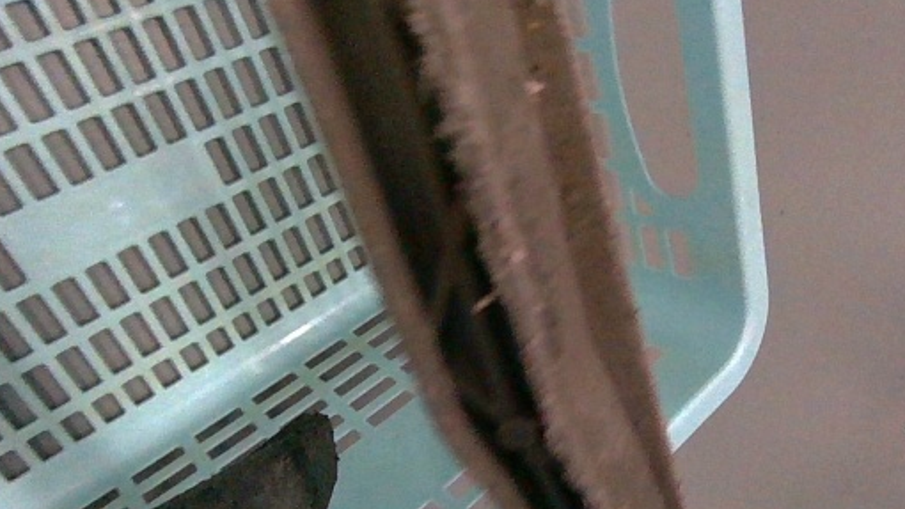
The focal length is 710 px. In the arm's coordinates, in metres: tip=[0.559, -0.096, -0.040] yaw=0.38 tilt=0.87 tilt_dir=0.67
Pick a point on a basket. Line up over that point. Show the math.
Basket: at (178, 289)
Going straight down, the gripper lands at: (25, 184)
Gap right in the image ≈ 0.048 m
Gap up in the image ≈ -0.053 m
Image right, in the arm's axes = (cos(yaw), sin(yaw)) = (cos(0.38), sin(0.38)) = (0.929, 0.371)
Image up, in the arm's axes = (-sin(yaw), cos(yaw)) = (-0.371, 0.929)
Move = gap right × image right + gap up × image up = 0.048 × (0.929, 0.371) + (-0.053) × (-0.371, 0.929) = (0.064, -0.031) m
Goal = tip + move = (0.559, -0.096) + (0.064, -0.031) = (0.623, -0.127) m
Distance to move = √(0.064² + (-0.031)²) = 0.071 m
Lined up before moving (within 0.02 m)? 0.071 ≥ 0.02, so no
